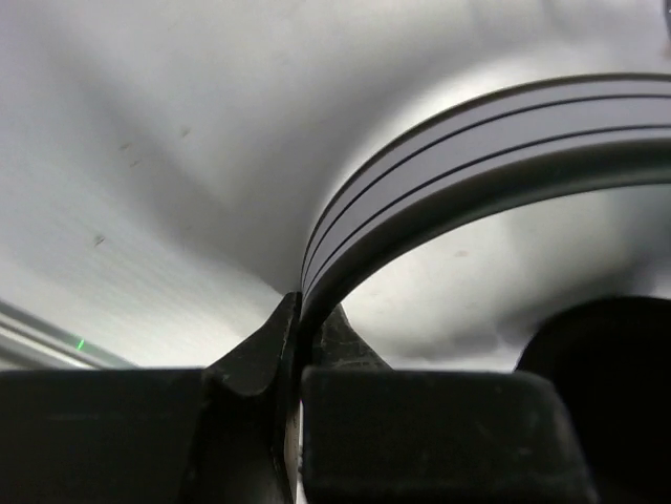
Q: Am I right that the spot at (255, 413) is closer to the camera than the spot at (662, 253), or not?
A: Yes
Q: Does the spot at (107, 298) fall at a range of less than 3 inches from the camera?
A: No
Q: How far away does the spot at (133, 288) sit from the point where this was shot, in inches?
A: About 5.4 inches
